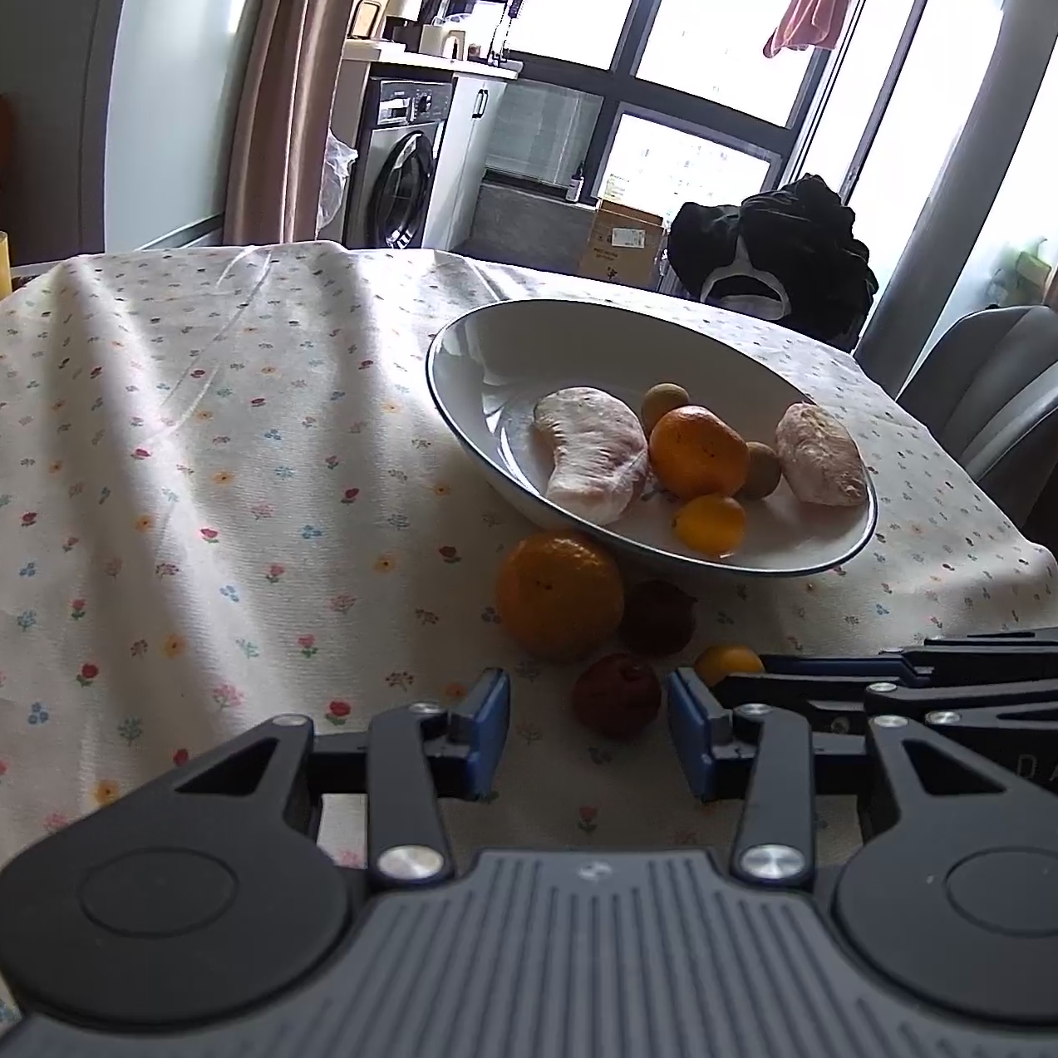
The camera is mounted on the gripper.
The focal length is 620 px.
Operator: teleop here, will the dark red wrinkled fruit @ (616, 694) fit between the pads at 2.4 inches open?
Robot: Yes
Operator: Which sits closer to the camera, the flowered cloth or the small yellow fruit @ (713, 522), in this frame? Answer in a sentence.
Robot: It's the flowered cloth.
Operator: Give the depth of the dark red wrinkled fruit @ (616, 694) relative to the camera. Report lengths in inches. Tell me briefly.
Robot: Looks like 6.8 inches.
